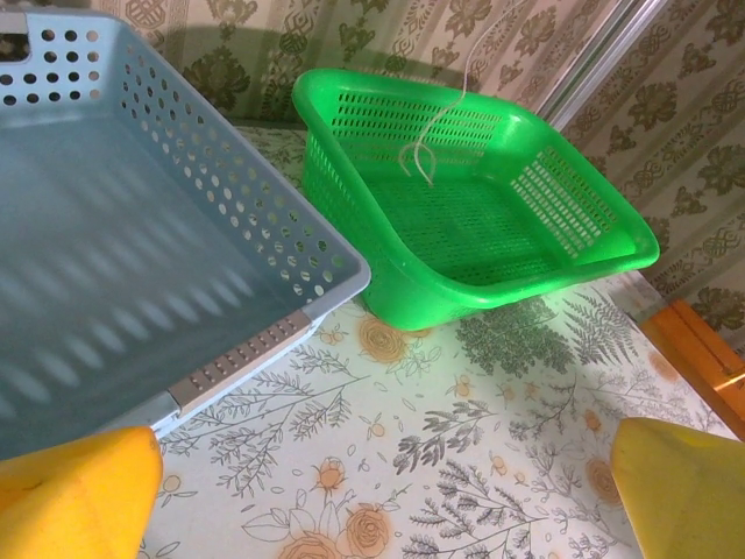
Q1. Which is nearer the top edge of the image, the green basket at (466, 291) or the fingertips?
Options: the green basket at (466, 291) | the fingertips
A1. the green basket at (466, 291)

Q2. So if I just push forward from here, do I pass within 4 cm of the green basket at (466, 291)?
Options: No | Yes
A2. No

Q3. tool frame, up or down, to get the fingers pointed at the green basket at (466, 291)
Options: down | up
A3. down

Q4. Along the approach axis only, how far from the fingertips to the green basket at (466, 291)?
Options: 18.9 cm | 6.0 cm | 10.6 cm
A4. 18.9 cm

